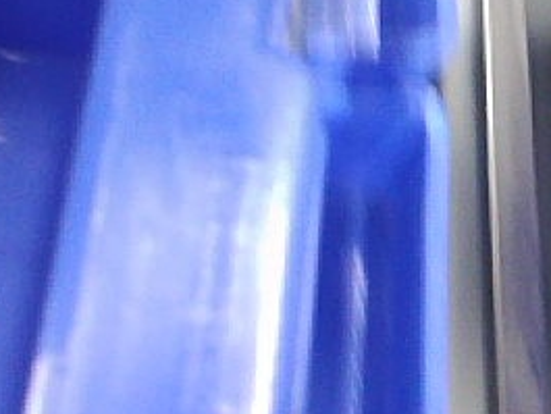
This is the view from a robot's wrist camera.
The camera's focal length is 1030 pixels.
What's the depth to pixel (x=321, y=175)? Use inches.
Approx. 6.0 inches.
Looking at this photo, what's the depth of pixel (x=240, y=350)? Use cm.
Approx. 13.0 centimeters.
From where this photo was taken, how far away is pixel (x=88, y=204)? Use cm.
Approx. 13.9 centimeters.
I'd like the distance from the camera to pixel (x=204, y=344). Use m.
Approx. 0.129 meters.
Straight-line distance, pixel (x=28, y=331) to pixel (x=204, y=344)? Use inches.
Approx. 5.7 inches.
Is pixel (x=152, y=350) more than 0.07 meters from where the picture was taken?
Yes.
